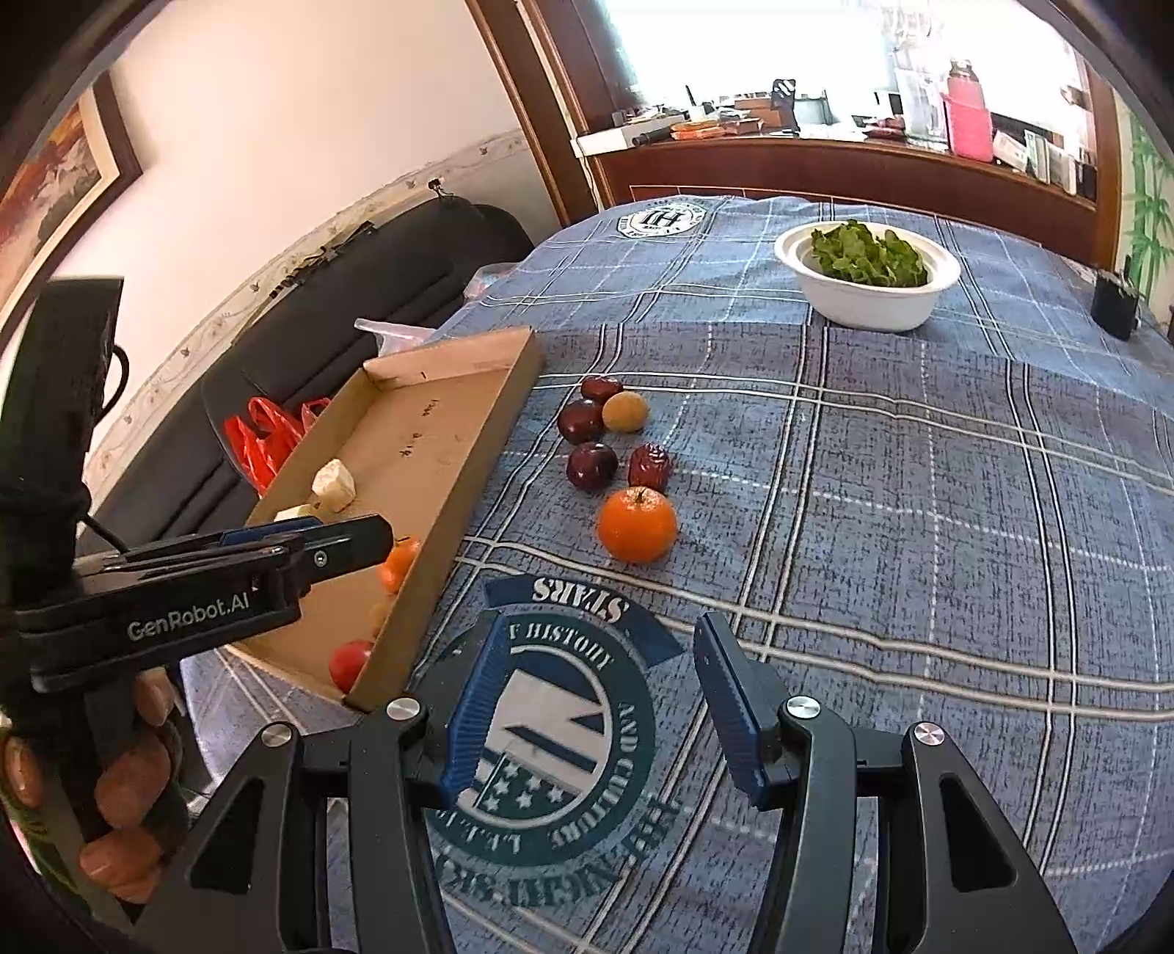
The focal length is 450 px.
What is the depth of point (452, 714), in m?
0.074
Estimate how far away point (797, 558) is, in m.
0.187
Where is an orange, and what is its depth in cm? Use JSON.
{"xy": [637, 518], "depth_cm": 19.8}
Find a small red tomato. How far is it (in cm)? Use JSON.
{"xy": [348, 660], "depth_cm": 18.8}
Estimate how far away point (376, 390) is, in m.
0.415
